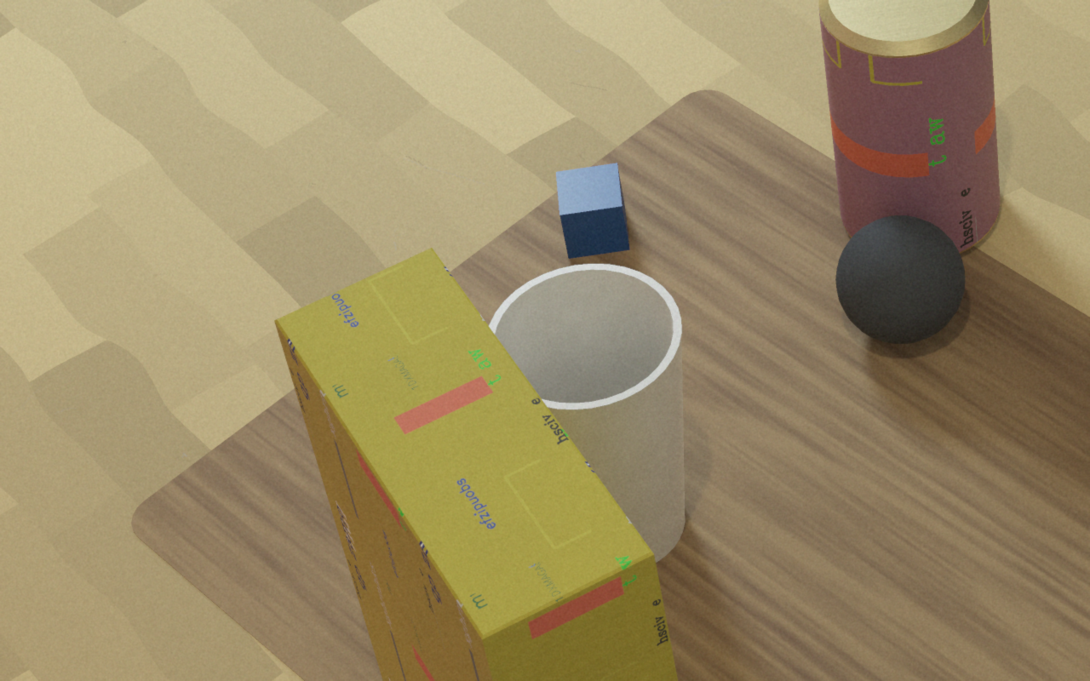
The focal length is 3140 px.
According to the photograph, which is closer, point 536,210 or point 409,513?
point 409,513

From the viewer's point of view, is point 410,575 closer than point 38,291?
Yes

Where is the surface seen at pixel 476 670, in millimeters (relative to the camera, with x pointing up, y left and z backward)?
(-99, 21, -944)

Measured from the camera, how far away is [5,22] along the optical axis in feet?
4.856

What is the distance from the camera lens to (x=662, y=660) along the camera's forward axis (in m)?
0.958

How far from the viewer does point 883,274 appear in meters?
1.225

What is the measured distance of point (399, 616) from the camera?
1.042m

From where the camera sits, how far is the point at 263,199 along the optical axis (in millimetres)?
1372

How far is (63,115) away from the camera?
142.9 cm

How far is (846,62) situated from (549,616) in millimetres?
371

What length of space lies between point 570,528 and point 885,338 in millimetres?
337

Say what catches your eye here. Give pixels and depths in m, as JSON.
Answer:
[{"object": "cup", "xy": [603, 357], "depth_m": 1.190}, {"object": "ball", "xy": [900, 279], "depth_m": 1.223}]

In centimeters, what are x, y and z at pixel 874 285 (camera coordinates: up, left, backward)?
(2.1, -12.9, -122.6)

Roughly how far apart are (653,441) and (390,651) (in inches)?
4.98

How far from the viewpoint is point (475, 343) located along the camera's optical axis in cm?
99.1

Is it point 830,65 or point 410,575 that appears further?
point 830,65

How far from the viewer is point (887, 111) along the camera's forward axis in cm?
122.4

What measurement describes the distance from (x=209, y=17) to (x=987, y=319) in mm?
414
